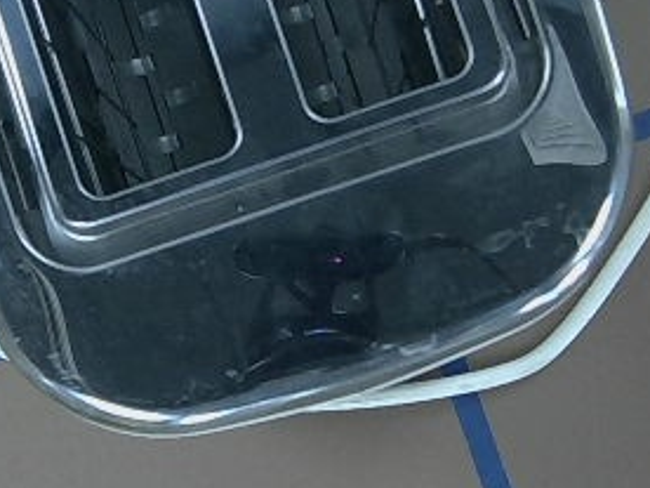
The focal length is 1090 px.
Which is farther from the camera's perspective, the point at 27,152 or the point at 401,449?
the point at 401,449

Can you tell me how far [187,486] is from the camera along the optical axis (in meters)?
0.420

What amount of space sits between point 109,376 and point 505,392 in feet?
0.717

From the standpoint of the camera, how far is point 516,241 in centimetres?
24.0

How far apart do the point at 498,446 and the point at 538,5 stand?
0.714 feet

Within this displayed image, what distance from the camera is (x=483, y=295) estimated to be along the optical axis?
0.239m

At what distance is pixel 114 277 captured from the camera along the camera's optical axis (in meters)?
0.239

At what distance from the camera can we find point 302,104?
24.2cm

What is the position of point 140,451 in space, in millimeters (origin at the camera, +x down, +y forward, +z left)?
(81, 421, 72)

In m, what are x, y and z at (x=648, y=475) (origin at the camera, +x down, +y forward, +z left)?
(0.087, 0.419, -0.121)

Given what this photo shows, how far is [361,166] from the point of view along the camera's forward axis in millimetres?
240

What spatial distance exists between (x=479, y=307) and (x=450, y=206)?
0.075 ft

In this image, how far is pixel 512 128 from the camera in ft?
0.795

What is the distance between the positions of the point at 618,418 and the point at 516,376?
0.136 feet

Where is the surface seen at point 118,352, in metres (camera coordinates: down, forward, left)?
(0.024, 0.239, 0.046)

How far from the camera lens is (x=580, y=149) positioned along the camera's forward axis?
0.242 meters

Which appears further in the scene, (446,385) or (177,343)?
(446,385)

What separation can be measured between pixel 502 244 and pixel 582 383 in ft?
0.652

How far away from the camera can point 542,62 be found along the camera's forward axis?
24.5 cm
